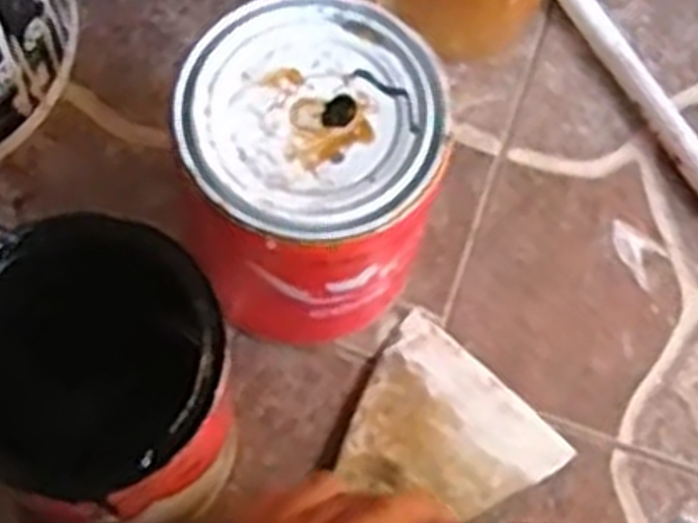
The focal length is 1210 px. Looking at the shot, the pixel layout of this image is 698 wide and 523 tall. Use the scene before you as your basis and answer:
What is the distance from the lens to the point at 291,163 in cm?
45.2

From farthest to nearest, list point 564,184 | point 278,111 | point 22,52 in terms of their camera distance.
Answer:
point 564,184, point 22,52, point 278,111

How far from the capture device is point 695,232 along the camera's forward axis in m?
0.586

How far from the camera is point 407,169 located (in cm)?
45.0

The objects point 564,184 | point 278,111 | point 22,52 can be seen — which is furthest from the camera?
point 564,184

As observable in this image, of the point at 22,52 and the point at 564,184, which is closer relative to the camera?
the point at 22,52

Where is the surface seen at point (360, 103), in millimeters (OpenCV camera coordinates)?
(4, -61, 463)

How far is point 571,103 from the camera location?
2.001 feet

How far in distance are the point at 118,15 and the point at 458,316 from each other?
23.1cm

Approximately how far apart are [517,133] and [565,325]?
0.100m

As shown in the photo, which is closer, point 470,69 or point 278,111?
point 278,111

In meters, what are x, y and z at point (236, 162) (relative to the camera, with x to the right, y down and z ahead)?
(-0.042, -0.037, 0.448)

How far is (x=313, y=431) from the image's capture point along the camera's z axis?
21.34 inches

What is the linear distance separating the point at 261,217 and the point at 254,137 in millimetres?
35

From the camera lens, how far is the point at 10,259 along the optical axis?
1.358ft

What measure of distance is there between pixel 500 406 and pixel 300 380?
3.58 inches

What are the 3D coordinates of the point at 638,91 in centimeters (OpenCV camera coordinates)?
(14.2, -8.3, 59.7)

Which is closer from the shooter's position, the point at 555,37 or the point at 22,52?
the point at 22,52

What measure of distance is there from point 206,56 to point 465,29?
6.48 inches

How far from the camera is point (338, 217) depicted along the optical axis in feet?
1.450

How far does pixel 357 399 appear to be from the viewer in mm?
544

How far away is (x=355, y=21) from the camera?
47.0 cm

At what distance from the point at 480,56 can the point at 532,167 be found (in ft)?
0.212
